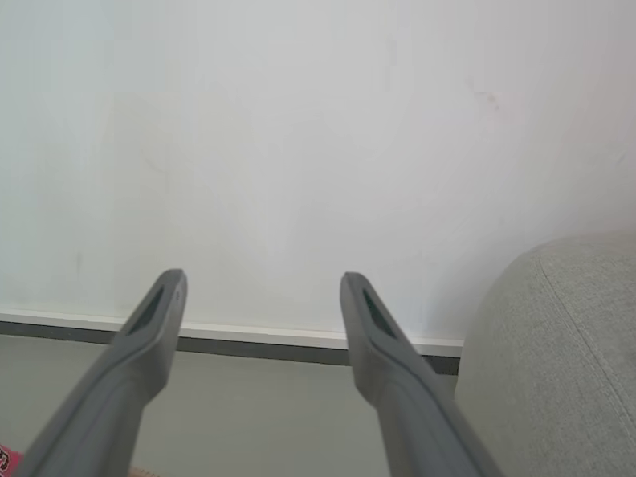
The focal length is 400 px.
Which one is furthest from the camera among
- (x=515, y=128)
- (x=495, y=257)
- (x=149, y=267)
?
(x=149, y=267)

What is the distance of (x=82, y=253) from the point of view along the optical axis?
0.636 metres

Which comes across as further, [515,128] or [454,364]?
[454,364]

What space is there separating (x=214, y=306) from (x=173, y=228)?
159mm

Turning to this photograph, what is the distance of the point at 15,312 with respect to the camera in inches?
28.55

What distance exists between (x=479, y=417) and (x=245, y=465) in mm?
334

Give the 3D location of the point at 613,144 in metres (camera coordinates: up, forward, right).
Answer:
(0.105, 0.475, 0.330)

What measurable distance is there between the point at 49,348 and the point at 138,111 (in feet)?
1.833

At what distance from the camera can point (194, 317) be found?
680 mm

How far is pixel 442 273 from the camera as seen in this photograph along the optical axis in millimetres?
581

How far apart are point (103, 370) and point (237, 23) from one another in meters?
0.470

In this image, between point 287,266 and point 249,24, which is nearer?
point 249,24

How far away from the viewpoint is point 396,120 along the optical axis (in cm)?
48.4

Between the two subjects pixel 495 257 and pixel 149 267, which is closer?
pixel 495 257

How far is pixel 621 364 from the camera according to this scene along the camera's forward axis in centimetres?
26.2

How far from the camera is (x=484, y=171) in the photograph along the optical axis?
1.655ft

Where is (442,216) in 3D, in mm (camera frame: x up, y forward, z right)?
(28, 538, 160)

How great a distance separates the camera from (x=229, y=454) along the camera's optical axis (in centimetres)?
54.4

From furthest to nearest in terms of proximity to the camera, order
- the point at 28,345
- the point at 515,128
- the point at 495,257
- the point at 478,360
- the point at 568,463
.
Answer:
the point at 28,345 > the point at 495,257 > the point at 515,128 > the point at 478,360 > the point at 568,463

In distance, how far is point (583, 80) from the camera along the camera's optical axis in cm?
44.6

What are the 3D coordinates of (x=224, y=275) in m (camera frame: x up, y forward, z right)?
(-0.061, 0.625, -0.155)

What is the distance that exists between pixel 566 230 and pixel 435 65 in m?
0.270

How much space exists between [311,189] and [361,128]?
0.102 metres
